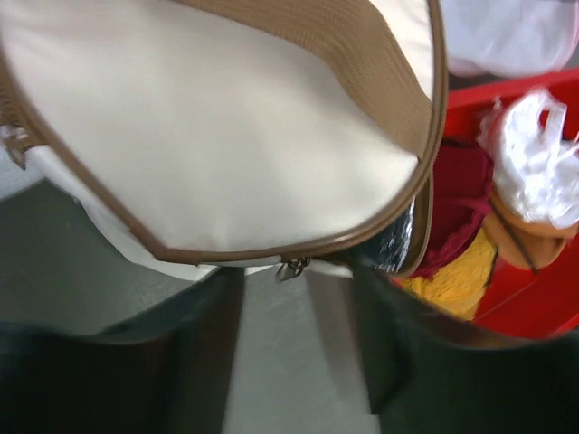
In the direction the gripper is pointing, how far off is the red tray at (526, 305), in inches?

Something like 5.0 in.

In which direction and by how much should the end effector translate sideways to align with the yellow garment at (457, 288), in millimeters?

163 mm right to line up with the yellow garment at (457, 288).

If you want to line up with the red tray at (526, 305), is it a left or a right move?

Right for the red tray at (526, 305).

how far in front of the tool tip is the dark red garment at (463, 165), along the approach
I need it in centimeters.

15.0 cm along the approach axis.

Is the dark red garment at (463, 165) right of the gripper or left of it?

Pretty sure it's right.

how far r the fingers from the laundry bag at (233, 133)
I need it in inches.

2.3 in away.

